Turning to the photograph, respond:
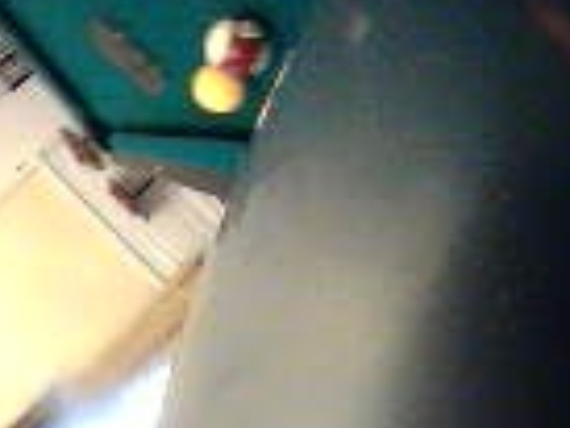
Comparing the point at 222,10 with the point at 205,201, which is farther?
the point at 205,201

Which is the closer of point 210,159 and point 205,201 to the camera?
point 210,159

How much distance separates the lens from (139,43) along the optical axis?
388 mm

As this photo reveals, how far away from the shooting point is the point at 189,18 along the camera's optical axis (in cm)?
30.8

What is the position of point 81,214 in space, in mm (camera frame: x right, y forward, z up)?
(-1596, 2217, -1)

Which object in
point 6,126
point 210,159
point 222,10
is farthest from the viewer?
point 6,126

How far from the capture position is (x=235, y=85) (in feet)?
1.05

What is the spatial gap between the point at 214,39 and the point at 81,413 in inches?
108.77

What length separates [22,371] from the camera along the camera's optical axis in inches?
71.92

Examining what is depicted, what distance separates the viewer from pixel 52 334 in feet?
6.56

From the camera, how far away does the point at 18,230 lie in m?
1.95

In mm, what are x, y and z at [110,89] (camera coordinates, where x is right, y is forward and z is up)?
(-333, 557, 262)

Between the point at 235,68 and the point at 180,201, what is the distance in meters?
2.40

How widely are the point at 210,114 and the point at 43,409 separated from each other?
2715 millimetres

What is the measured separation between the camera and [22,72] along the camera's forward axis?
1.70m

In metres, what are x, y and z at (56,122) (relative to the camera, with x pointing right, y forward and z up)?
(-1.779, 2.084, 0.782)

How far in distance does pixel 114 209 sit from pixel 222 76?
2.34 meters

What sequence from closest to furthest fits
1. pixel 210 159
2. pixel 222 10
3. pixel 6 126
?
1. pixel 222 10
2. pixel 210 159
3. pixel 6 126

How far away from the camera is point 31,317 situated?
1926mm

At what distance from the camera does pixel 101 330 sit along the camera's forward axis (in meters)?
2.22

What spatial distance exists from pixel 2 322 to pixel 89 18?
2.65 meters

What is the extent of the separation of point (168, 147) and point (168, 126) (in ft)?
0.16
